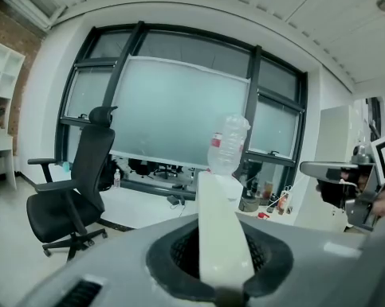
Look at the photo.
Question: I'm wondering how far the spot at pixel 327,164 is from the spot at pixel 172,161. Use feet.
Answer: about 5 feet

Question: Determine the distance from the spot at pixel 151,178 to the spot at pixel 151,74. Use feet.
Answer: about 5 feet

Question: Distance of the spot at pixel 190,74 relative to the spot at pixel 260,142 (feet)?
Answer: about 4 feet

